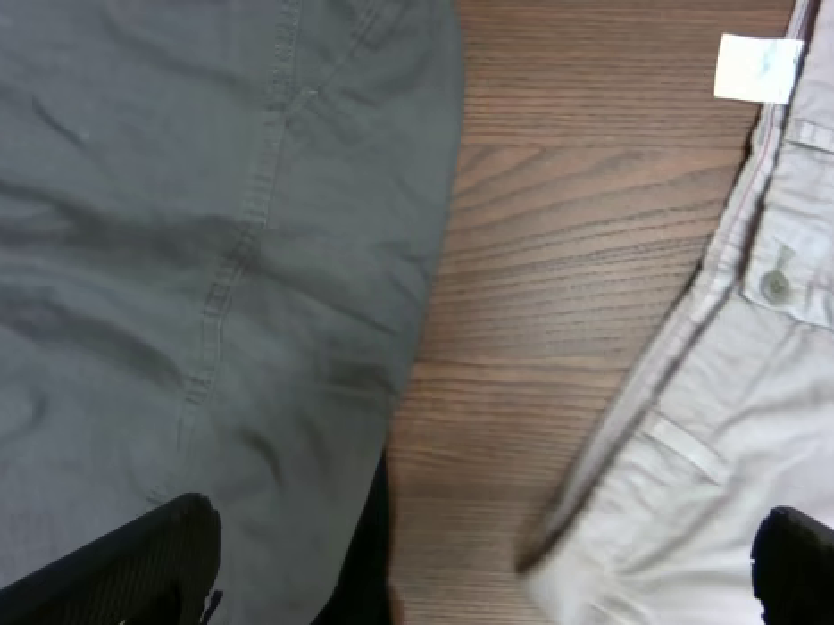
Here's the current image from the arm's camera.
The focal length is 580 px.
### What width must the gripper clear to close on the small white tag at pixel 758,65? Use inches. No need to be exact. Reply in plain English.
The real-world width of the small white tag at pixel 758,65 is close to 2in.

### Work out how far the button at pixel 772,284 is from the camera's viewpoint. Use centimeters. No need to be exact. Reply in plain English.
From where the picture was taken, the button at pixel 772,284 is about 33cm away.

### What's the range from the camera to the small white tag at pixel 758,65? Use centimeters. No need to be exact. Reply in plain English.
Measured from the camera, the small white tag at pixel 758,65 is 33cm away.

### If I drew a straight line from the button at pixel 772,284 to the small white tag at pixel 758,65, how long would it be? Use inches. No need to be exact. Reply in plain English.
A straight line from the button at pixel 772,284 to the small white tag at pixel 758,65 would be 5in long.

